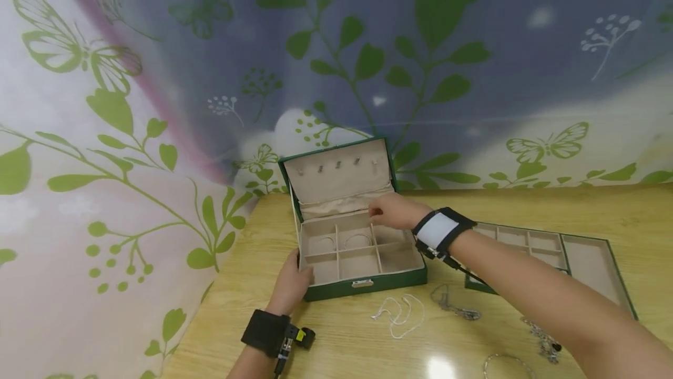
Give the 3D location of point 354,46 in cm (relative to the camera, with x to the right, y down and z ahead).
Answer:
(2.8, -25.3, 42.1)

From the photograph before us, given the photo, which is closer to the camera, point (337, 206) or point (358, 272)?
point (358, 272)

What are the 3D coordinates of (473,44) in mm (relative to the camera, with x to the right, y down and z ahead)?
(203, -239, 392)

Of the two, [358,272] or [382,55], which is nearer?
[382,55]

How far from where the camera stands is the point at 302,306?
0.498m

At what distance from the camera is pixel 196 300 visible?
0.529 m

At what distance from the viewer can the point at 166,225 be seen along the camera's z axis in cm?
45.8

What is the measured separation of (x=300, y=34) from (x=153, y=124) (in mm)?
323

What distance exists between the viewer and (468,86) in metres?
0.434

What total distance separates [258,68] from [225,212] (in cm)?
35.5

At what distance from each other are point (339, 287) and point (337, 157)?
28.4 centimetres

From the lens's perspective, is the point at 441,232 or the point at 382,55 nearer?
the point at 441,232

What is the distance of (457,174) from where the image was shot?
1.906 ft

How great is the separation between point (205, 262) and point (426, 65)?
1.875 feet

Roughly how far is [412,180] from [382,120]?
0.605 ft

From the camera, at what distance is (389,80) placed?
0.454m

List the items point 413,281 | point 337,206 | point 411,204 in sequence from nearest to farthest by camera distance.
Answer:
point 411,204, point 413,281, point 337,206

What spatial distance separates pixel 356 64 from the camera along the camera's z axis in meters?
0.443

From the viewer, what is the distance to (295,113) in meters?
0.551

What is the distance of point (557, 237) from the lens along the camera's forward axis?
1.585 ft

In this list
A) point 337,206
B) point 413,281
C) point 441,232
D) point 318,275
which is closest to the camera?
point 441,232

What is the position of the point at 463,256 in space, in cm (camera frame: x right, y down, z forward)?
(16.5, 9.7, 34.5)

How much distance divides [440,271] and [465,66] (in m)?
0.386
